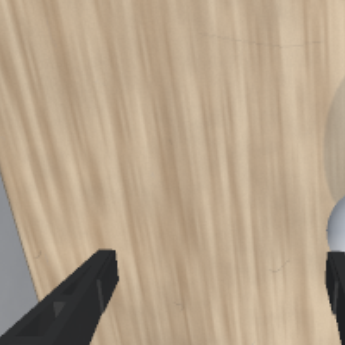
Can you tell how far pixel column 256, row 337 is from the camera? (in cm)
25.5 cm
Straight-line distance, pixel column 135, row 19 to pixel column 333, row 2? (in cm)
8.1 cm
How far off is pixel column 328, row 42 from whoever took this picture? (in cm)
19.7 cm
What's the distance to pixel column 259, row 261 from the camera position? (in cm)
23.9 cm
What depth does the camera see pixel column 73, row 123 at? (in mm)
231 mm
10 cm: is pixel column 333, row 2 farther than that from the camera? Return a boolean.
True
